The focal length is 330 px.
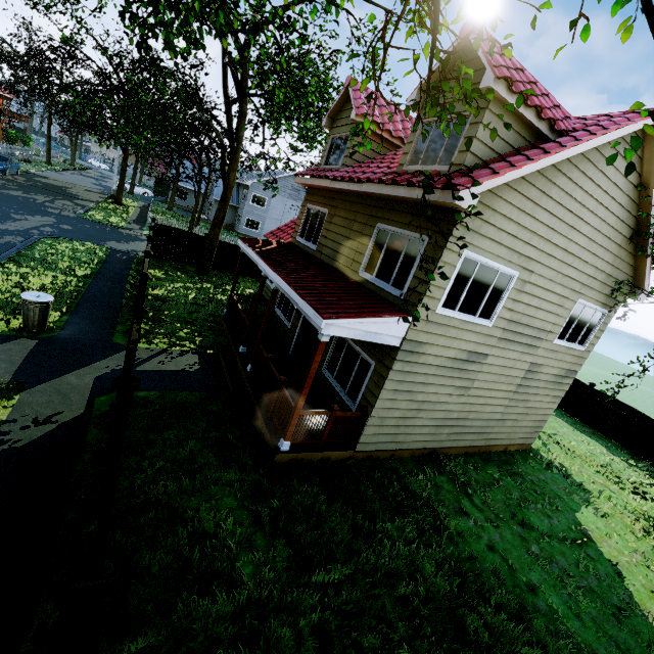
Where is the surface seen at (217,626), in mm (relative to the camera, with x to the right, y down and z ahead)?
(-1384, 3780, 4121)

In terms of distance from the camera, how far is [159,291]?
14.0 metres

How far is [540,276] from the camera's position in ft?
26.3

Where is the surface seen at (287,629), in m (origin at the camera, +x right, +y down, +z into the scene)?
(-0.50, 3.83, 4.13)

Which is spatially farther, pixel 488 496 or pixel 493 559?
pixel 488 496

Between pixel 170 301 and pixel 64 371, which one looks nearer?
pixel 64 371

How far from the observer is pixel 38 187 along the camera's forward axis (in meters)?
27.7

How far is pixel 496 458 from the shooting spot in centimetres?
1046

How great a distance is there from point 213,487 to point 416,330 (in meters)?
4.96

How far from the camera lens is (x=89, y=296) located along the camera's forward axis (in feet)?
38.3

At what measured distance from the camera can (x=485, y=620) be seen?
17.4 feet

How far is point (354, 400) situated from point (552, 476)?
767 cm

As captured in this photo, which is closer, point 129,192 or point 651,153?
point 651,153

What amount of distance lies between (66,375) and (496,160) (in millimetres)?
10411

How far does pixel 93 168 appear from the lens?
215 ft

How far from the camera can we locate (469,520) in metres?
7.37

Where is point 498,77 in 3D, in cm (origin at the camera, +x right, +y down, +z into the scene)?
(295, -430, 563)

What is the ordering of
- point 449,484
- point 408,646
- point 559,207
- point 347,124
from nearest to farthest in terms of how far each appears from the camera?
point 408,646
point 559,207
point 449,484
point 347,124

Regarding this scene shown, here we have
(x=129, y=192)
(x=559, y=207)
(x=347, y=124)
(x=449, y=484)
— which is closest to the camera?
(x=559, y=207)

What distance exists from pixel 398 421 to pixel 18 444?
742 cm

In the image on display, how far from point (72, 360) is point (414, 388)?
8.43 metres

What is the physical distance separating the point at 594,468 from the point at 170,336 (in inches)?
631

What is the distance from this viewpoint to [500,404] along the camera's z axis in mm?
9703
